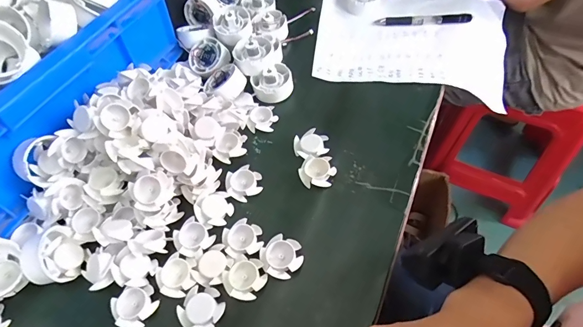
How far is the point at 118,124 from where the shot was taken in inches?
14.70

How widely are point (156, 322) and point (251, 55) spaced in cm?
33.4

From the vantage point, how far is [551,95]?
741mm

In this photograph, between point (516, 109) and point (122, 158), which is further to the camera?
point (516, 109)

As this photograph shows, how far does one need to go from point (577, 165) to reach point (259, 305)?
127.5 cm

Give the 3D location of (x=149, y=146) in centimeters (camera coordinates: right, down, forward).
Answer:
(-15.0, -1.8, 38.0)

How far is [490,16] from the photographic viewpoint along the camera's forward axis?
0.57m

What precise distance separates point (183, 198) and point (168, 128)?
0.257ft

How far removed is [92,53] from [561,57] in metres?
0.81

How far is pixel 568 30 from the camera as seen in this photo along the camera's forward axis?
0.67 meters

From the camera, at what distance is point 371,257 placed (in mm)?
355

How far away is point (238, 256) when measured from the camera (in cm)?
36.0

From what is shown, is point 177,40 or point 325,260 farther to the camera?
point 177,40

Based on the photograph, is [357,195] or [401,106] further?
[401,106]

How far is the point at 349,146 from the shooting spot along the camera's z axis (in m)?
0.43

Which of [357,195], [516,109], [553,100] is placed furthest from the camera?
[516,109]

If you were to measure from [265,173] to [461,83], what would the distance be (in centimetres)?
28.6

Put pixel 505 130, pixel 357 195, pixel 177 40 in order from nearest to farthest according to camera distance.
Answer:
pixel 357 195 < pixel 177 40 < pixel 505 130

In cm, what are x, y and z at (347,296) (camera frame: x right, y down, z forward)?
(5.3, 12.5, 33.8)

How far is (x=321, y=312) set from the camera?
332 millimetres

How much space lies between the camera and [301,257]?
0.36 meters

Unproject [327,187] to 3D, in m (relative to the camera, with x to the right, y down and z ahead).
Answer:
(0.040, 0.027, 0.400)

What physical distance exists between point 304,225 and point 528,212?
0.98 metres
